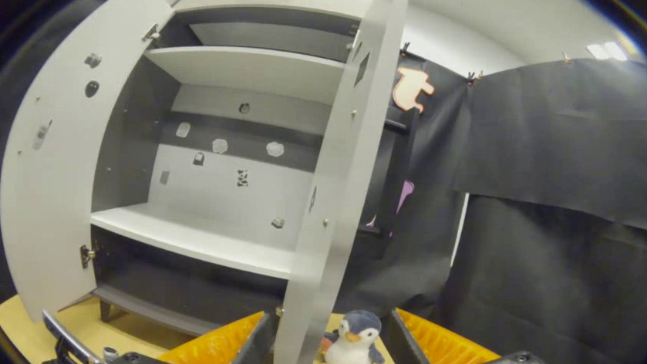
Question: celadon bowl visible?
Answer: No

Question: Where in the image do you see a small plush penguin, and how far from the camera (in millimeters)?
Answer: x=350, y=346, 446 mm

Question: In this picture, how far from the camera is the point at x=440, y=310? Report lengths in millimeters. Reply in plain English.
Answer: 837 mm.

Question: Guess how far the point at x=466, y=136 is from the lens. Report lengths in millimeters. Reply in plain English.
Answer: The depth is 982 mm.

